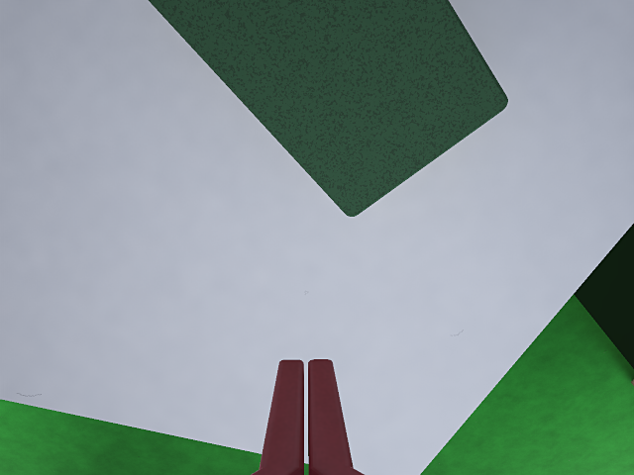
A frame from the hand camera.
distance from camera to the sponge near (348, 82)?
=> 13.9 centimeters.
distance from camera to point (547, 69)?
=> 16.5 centimeters.
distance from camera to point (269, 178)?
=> 18.3 centimeters.
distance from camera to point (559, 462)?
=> 158.8 centimeters.
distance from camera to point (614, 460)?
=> 159.3 centimeters.
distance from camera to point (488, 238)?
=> 20.1 centimeters.
